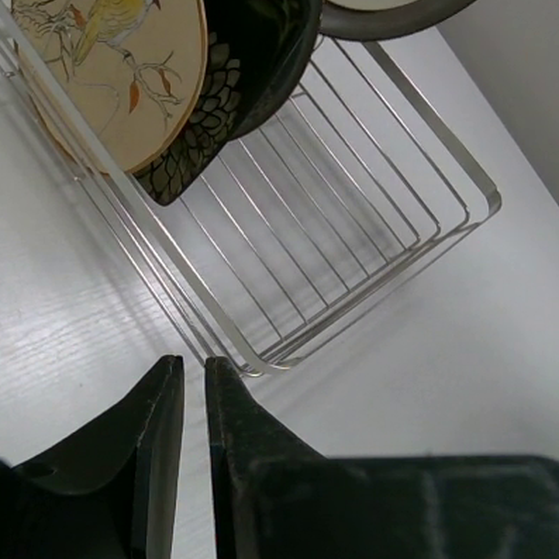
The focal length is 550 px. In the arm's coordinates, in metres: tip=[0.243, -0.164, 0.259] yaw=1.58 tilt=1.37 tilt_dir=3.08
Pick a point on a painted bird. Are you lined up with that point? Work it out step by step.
Painted bird: pixel (120, 9)
Spot straight below the gripper: (69, 493)
Gap right in the image ≈ -0.018 m (measured in the arm's xy plane; from this camera angle, the point appears right of the landing spot)
Gap up in the image ≈ 0.291 m
Image right, in the arm's axes = (cos(yaw), sin(yaw)) = (cos(1.58), sin(1.58)) = (-0.009, 1.000)
Image up, in the arm's axes = (-sin(yaw), cos(yaw)) = (-1.000, -0.009)
Move = gap right × image right + gap up × image up = -0.018 × (-0.009, 1.000) + 0.291 × (-1.000, -0.009) = (-0.291, -0.021) m
Goal = tip + move = (0.243, -0.164) + (-0.291, -0.021) = (-0.048, -0.185) m
Distance to move = √((-0.291)² + (-0.021)²) = 0.292 m
Lined up (within 0.02 m)? 0.292 ≥ 0.02, so no
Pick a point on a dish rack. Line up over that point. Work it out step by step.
Dish rack: pixel (327, 206)
Spot straight below the gripper: (69, 493)
Gap right in the image ≈ 0.219 m
Gap up in the image ≈ 0.283 m
Image right, in the arm's axes = (cos(yaw), sin(yaw)) = (cos(1.58), sin(1.58)) = (-0.009, 1.000)
Image up, in the arm's axes = (-sin(yaw), cos(yaw)) = (-1.000, -0.009)
Move = gap right × image right + gap up × image up = 0.219 × (-0.009, 1.000) + 0.283 × (-1.000, -0.009) = (-0.285, 0.216) m
Goal = tip + move = (0.243, -0.164) + (-0.285, 0.216) = (-0.042, 0.052) m
Distance to move = √((-0.285)² + 0.216²) = 0.358 m
Lined up already (within 0.02 m)? 0.358 ≥ 0.02, so no
